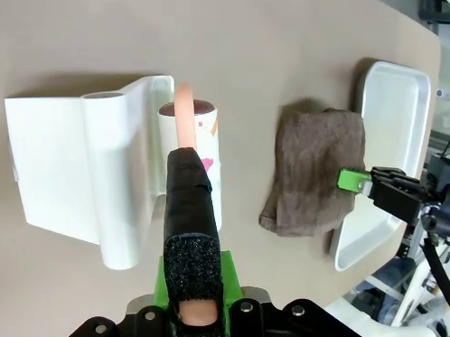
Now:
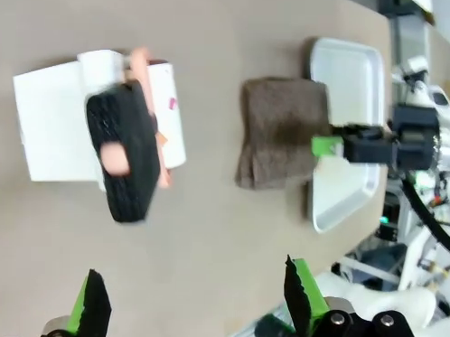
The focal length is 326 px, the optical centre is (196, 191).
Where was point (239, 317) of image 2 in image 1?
out of view
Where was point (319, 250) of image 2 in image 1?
[334, 284]
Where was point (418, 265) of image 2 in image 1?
[423, 285]
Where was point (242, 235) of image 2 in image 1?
[259, 273]
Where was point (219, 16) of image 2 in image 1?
[269, 29]
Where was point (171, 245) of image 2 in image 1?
hidden
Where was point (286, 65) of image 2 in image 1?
[335, 88]
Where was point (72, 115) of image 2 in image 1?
[74, 164]
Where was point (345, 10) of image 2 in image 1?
[403, 30]
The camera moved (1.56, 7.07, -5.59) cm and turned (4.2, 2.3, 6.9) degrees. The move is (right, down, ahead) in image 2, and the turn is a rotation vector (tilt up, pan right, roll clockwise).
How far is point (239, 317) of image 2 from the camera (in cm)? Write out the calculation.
Same point in image 1: out of view, so can't triangulate
Depth ≈ 55.2 cm
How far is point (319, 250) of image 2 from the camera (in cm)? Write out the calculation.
Same point in image 1: (334, 284)
Lens distortion: too large to triangulate
Depth ≈ 67.5 cm
